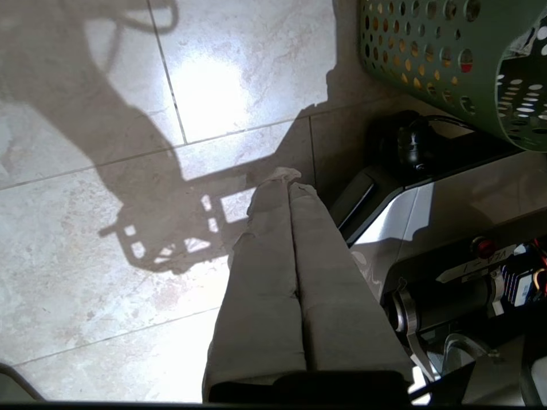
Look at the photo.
> The basket near x=435, y=51 closer than 200mm to the lens? Return a boolean.
False
> distance camera point x=100, y=290
Measure in mm. No need to be exact.
718mm.
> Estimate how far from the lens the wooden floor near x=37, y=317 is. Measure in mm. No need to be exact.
No wooden floor in this image.
